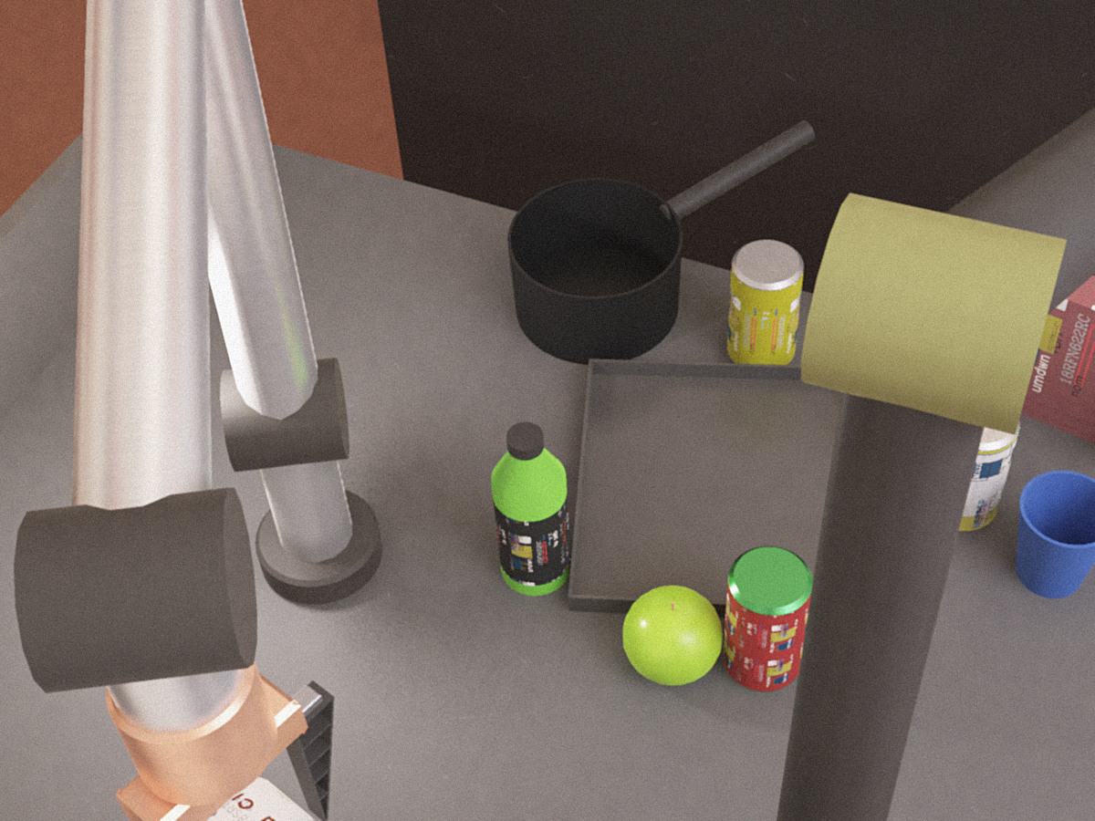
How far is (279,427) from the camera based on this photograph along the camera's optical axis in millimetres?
1279

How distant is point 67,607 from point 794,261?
37.21 inches

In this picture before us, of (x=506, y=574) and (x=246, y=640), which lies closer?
(x=246, y=640)

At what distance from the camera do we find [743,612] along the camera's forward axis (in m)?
1.28

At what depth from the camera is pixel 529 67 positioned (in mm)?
2063

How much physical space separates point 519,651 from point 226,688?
635 millimetres

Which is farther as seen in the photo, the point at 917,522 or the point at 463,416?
the point at 463,416

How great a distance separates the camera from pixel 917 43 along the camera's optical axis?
5.887 feet

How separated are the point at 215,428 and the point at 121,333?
81.1 cm

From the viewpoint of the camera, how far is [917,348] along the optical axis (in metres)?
0.58

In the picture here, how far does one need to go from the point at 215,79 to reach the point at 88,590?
469mm

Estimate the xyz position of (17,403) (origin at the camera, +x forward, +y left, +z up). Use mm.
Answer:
(1603, 519, 7)

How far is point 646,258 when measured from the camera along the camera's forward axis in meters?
1.69

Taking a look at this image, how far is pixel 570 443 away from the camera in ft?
5.05

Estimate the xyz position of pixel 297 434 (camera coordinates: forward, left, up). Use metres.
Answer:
(1.281, 0.196, -0.019)

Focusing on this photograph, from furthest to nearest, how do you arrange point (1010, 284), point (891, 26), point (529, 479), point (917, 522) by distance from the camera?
point (891, 26) → point (529, 479) → point (917, 522) → point (1010, 284)

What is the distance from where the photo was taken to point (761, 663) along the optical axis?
1.32 metres
